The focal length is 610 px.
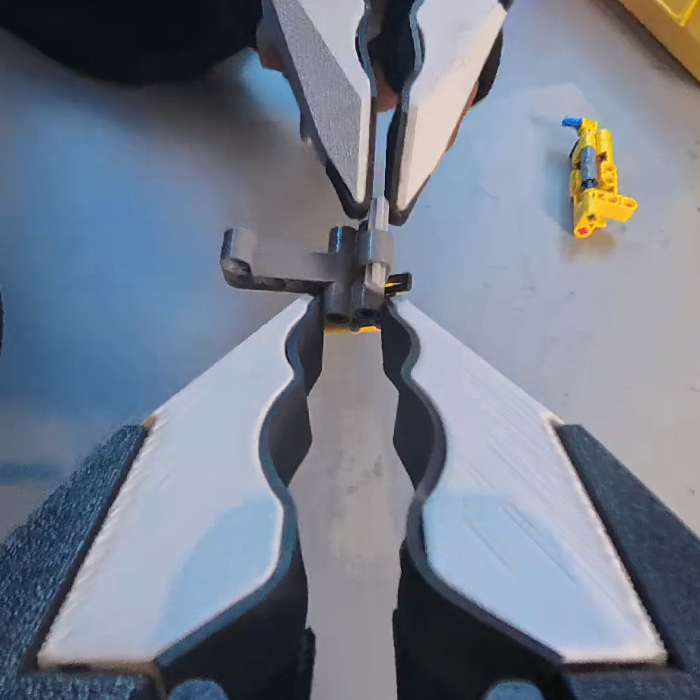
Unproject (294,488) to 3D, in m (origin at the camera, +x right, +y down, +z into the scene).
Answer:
(-0.017, 0.043, 0.191)

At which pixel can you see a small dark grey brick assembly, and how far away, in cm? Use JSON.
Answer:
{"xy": [346, 275], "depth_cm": 14.6}

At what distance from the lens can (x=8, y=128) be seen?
0.869 ft

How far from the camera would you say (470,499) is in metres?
0.081

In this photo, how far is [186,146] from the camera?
0.274 metres

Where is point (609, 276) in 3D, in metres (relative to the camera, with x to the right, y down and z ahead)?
(0.112, -0.031, 0.263)

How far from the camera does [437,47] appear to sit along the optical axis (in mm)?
152

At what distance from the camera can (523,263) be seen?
261 millimetres

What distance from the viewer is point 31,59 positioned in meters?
0.293

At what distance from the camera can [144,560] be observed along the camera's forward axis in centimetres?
7.3

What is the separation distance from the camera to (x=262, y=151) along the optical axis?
27.9cm
